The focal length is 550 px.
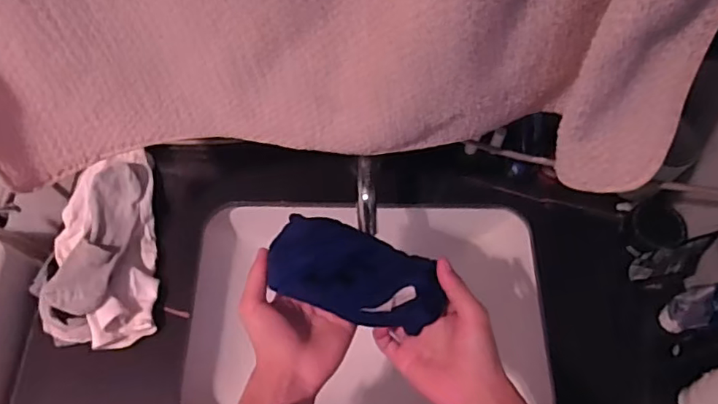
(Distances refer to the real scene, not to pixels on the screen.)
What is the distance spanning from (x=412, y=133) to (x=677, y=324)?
418 mm

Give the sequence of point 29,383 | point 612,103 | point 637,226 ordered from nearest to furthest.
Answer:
point 612,103
point 29,383
point 637,226

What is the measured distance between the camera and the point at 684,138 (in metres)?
0.67

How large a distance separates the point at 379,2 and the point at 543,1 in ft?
0.34

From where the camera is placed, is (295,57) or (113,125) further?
(113,125)

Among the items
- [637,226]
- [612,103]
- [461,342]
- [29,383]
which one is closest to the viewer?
[612,103]

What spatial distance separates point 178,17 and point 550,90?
28.7 centimetres

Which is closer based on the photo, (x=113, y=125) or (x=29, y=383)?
(x=113, y=125)

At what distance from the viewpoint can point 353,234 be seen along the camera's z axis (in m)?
0.50

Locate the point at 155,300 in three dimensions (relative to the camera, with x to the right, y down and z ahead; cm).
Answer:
(-24.1, 11.7, 65.2)

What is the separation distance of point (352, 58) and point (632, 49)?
0.18 metres

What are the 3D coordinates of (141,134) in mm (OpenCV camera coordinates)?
(-203, -63, 516)

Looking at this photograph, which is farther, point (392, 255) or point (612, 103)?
point (392, 255)

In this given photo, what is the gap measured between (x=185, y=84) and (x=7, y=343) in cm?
40.5

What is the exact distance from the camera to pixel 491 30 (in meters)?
0.36

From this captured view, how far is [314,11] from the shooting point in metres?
0.37

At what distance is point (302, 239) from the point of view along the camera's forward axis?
491mm

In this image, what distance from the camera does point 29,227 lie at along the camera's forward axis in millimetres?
982

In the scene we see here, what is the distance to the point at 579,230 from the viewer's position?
72.7 cm

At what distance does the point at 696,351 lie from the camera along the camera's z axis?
1.926ft

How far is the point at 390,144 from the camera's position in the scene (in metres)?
0.47

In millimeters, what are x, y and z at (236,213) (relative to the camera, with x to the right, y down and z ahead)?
(-173, 16, 777)

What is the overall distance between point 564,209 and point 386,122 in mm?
396
